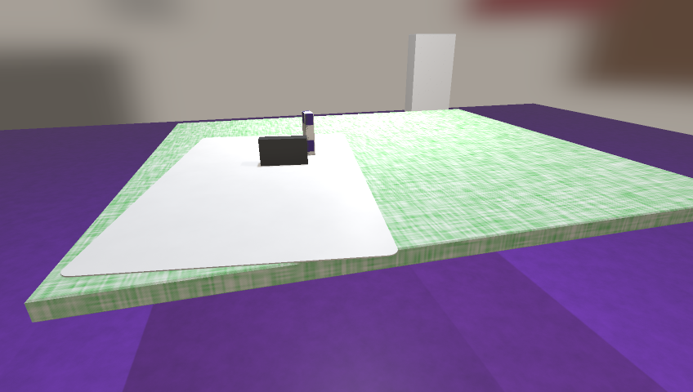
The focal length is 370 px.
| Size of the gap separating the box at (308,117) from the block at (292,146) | 4.1 cm |
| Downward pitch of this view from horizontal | 22 degrees |
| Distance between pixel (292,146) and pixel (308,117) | 9.3 cm |
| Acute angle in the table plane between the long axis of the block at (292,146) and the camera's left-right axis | 6 degrees |
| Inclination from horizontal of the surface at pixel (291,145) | 90 degrees |
